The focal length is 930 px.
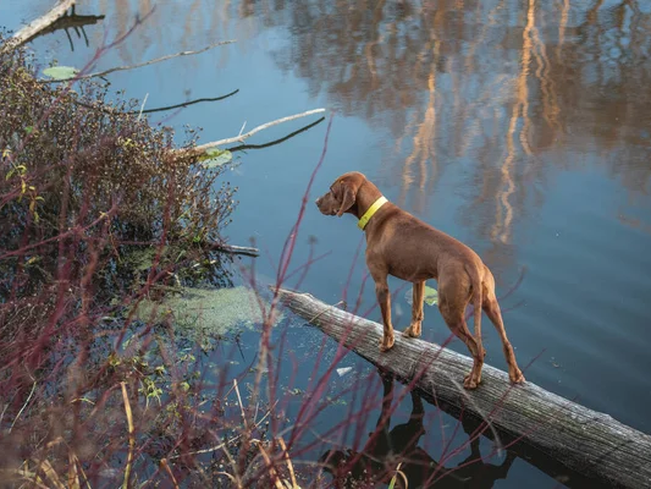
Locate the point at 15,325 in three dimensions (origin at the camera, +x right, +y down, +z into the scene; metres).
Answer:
(-1.78, 0.47, 5.35)

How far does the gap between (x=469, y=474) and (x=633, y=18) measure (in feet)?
35.9

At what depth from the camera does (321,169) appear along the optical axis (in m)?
9.82

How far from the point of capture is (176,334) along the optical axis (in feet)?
22.2

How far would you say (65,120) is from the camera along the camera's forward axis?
7.73m

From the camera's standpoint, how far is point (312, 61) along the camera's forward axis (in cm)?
1338

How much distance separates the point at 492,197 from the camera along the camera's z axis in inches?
365

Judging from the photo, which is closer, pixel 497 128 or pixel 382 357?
pixel 382 357

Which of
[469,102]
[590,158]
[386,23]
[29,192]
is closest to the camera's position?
[29,192]

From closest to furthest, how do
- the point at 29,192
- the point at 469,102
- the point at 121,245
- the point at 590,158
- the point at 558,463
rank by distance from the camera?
the point at 558,463 → the point at 29,192 → the point at 121,245 → the point at 590,158 → the point at 469,102

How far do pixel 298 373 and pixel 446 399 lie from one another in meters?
1.14

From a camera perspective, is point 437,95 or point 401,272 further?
point 437,95

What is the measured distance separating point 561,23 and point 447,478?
34.8 feet

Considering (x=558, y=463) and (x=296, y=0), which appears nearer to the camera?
(x=558, y=463)

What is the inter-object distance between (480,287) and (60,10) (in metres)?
11.7

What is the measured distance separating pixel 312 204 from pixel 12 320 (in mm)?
4567

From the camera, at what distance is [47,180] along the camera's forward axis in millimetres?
7536

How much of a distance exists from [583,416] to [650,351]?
5.96ft

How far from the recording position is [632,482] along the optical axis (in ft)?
15.6

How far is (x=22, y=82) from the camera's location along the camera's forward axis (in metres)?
7.77

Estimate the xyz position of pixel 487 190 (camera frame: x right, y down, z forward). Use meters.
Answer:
(1.65, -0.55, 9.47)

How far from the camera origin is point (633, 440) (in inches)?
186

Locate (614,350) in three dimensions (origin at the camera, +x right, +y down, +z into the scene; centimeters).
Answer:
(204, 74, 655)
